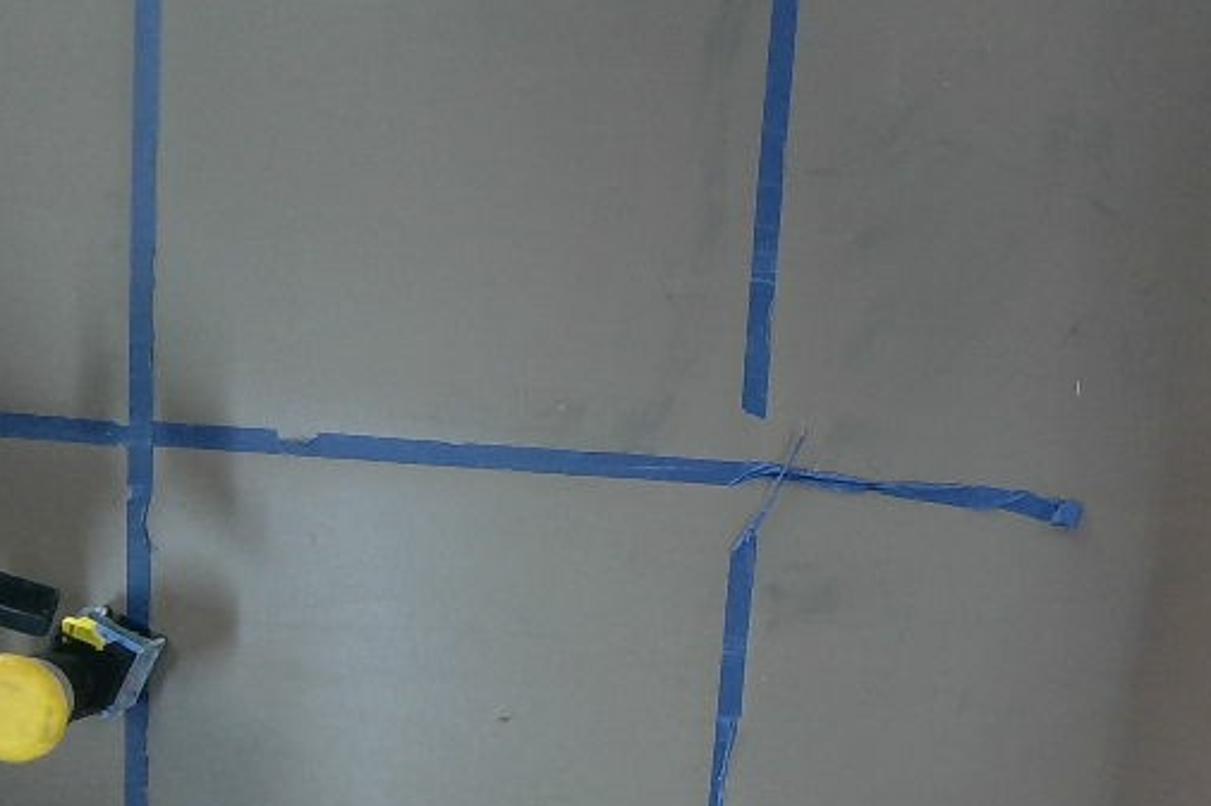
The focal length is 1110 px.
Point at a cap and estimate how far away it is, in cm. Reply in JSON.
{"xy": [10, 697], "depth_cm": 37.8}
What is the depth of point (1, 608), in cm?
35.8
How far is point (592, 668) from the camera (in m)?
0.455
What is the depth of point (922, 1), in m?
0.421
